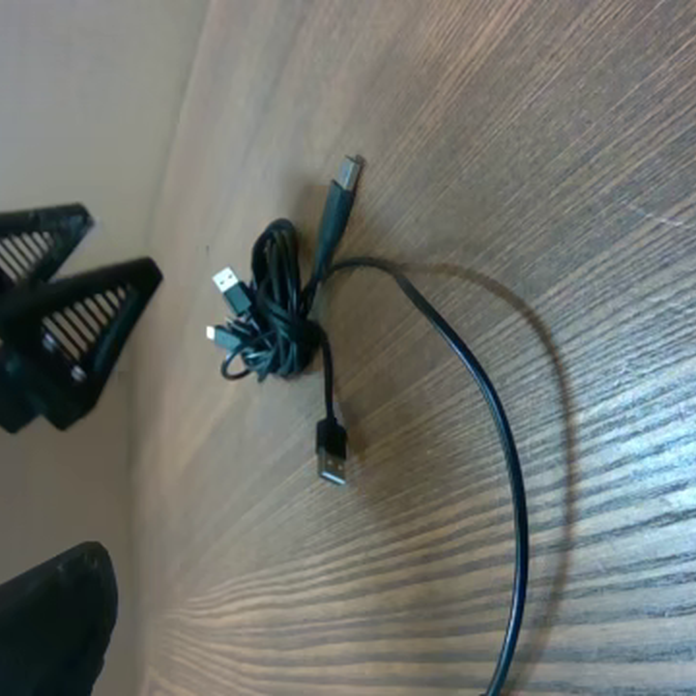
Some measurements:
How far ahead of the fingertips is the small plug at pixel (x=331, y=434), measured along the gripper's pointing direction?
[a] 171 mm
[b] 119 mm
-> a
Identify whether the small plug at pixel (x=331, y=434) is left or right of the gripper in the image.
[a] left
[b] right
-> a
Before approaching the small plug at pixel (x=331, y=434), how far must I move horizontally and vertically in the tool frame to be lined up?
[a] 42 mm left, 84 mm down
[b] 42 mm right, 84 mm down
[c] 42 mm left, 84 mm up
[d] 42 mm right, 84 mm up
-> a
